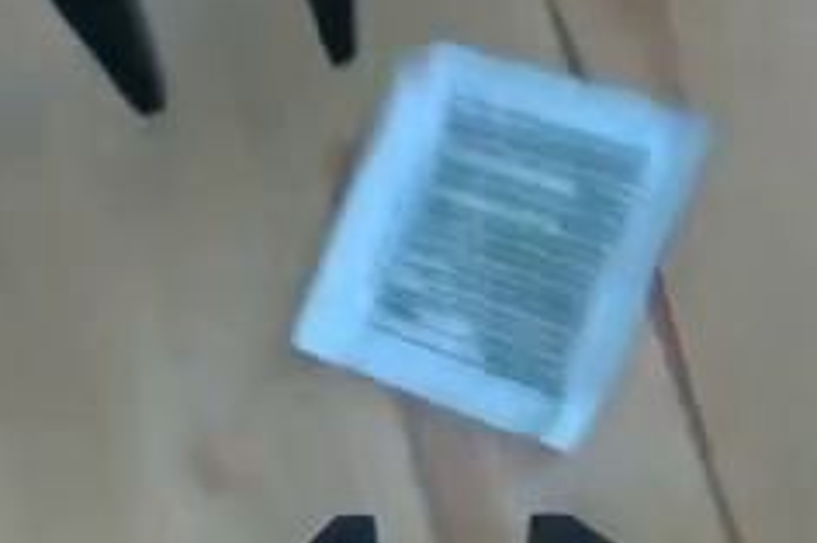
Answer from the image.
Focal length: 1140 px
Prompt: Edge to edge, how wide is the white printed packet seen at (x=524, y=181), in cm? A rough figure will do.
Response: 5 centimetres

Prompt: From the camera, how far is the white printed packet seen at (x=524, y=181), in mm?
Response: 185 millimetres

